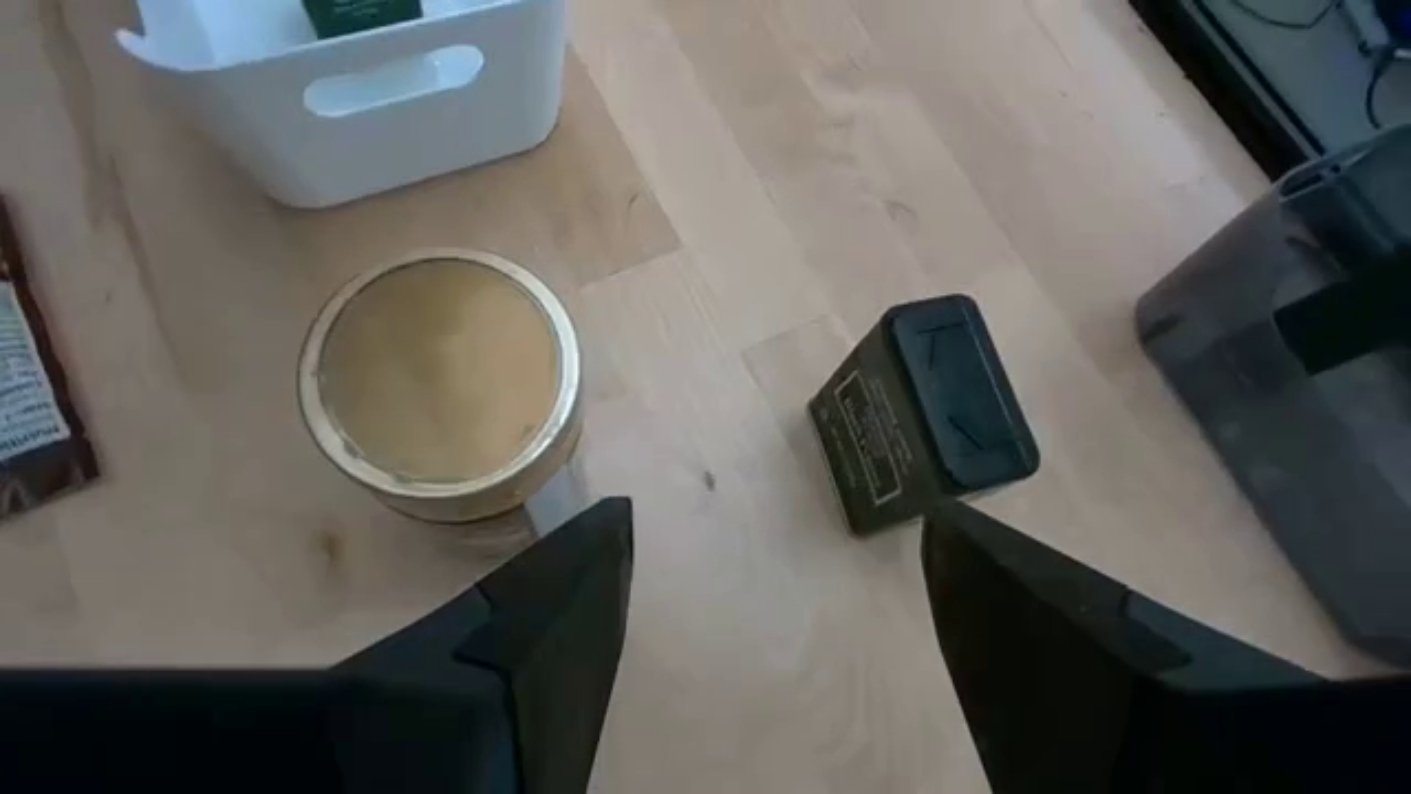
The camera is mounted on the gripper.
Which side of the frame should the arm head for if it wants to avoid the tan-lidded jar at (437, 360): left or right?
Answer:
Right.
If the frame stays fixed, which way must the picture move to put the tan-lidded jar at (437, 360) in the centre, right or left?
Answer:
Right.
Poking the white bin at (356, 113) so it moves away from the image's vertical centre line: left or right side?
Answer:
Right.
